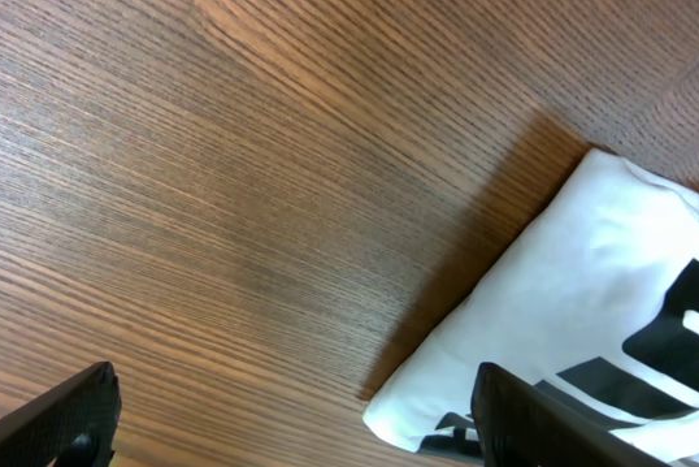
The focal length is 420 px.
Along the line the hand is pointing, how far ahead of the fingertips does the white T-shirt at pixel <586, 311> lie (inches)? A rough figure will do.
3 inches forward.
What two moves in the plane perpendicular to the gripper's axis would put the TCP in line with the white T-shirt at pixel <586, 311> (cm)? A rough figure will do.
Go 13 centimeters to the right and 4 centimeters down.
